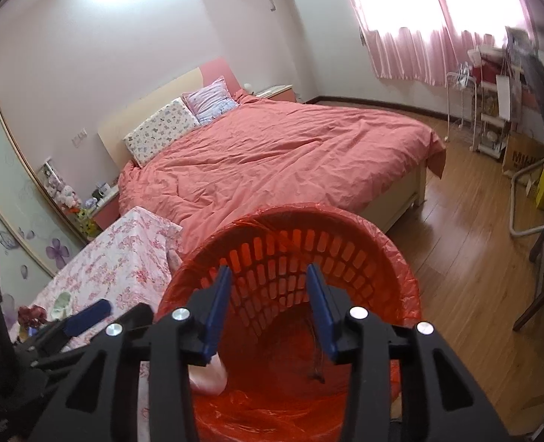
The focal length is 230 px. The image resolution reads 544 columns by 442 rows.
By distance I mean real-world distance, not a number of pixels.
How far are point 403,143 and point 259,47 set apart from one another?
7.569 ft

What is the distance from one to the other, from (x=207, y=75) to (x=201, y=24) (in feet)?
2.153

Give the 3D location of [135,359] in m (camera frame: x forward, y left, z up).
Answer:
(0.065, 0.053, -0.054)

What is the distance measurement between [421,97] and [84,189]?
3.538m

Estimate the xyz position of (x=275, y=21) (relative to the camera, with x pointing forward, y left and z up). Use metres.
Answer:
(2.031, -0.047, 2.455)

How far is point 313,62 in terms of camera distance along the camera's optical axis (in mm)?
2430

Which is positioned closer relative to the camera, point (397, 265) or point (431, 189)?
point (397, 265)

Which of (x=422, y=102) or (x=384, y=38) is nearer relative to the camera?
(x=384, y=38)

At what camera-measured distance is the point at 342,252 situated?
28.2 centimetres

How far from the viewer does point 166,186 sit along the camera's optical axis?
119.7cm

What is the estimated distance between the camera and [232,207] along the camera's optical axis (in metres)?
0.800

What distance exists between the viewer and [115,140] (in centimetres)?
172.9

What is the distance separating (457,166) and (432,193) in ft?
1.295

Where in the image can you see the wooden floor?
(469,256)

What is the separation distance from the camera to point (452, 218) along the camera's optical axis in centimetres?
94.7

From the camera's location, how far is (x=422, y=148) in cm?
77.0

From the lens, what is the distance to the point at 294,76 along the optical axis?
8.272ft

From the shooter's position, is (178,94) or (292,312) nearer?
(292,312)
